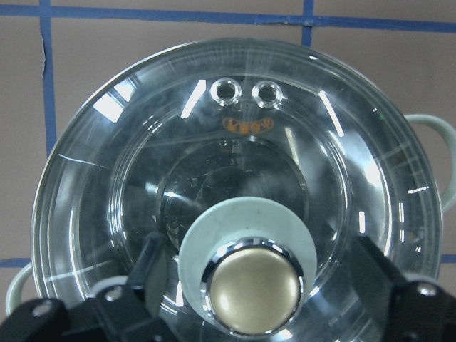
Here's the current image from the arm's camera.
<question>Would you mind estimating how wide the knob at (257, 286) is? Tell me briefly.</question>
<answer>Approximately 3.7 cm.</answer>
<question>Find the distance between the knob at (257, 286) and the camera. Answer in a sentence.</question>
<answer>The depth is 13.6 cm.</answer>
